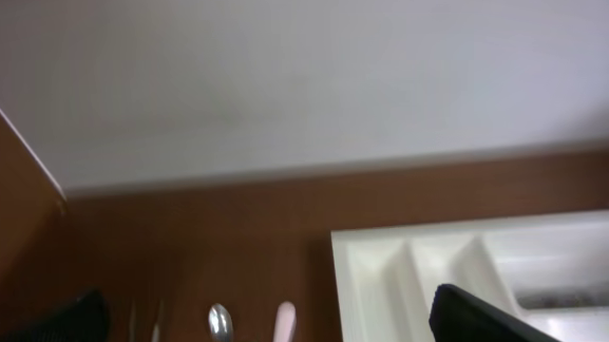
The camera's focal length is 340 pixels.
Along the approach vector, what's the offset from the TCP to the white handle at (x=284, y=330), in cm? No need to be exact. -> 22 cm ahead.
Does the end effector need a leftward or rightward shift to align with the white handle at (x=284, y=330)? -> My answer: right.
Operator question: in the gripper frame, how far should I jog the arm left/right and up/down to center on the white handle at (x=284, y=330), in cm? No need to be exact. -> It's 1 cm to the right and 27 cm down in the gripper's frame.
